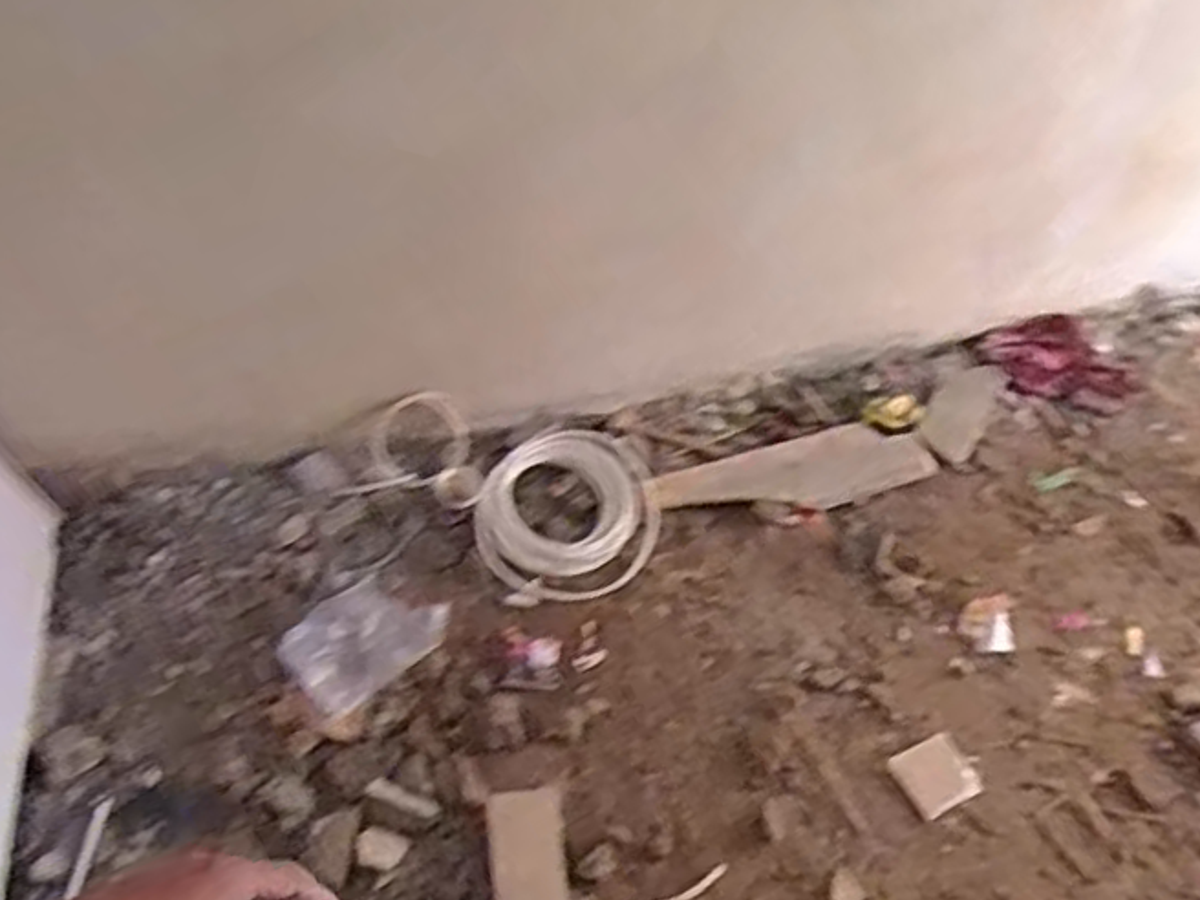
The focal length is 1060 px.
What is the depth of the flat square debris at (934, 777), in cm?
163.0
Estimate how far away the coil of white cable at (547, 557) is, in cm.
195.3
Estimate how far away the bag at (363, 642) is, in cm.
176.4
